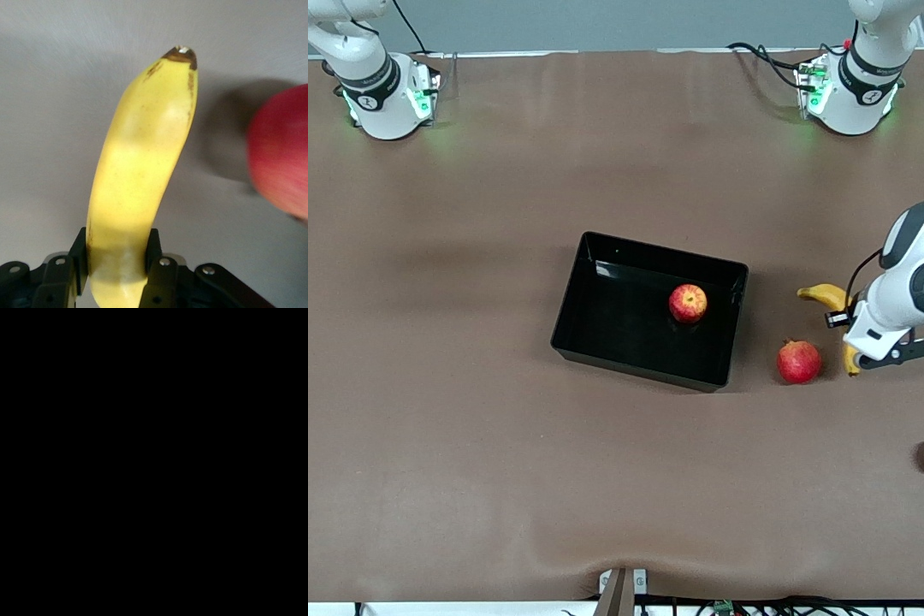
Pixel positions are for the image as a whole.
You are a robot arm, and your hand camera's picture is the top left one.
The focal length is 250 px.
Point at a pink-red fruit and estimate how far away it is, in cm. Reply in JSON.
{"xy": [295, 167], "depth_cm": 12.3}
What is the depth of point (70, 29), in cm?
17.9
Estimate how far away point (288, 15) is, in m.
0.157
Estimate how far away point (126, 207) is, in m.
0.119
